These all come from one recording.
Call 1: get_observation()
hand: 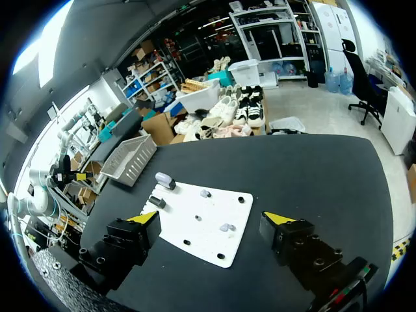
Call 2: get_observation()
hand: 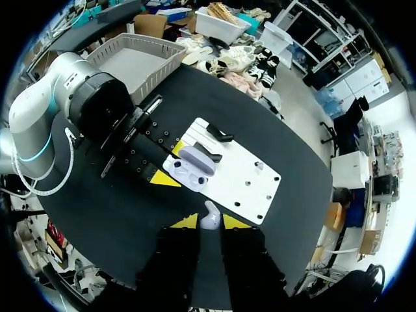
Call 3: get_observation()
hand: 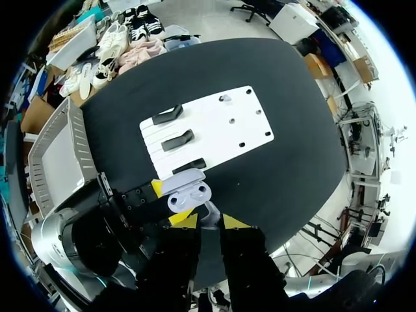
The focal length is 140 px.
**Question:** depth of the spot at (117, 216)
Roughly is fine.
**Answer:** 127 mm.

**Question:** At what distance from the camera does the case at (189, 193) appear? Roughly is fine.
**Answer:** 143 mm.

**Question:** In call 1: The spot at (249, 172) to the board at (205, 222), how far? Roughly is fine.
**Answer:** 156 mm.

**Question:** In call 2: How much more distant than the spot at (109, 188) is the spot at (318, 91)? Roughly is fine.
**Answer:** 1615 mm.

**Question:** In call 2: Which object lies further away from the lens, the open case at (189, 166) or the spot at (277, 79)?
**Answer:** The spot at (277, 79).

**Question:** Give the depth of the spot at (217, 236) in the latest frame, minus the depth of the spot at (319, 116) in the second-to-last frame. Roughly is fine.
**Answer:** -1501 mm.

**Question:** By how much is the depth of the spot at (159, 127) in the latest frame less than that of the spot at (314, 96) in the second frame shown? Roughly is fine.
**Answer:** 1654 mm.

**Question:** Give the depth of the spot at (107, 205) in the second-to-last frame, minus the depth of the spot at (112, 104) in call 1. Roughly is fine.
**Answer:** -3312 mm.

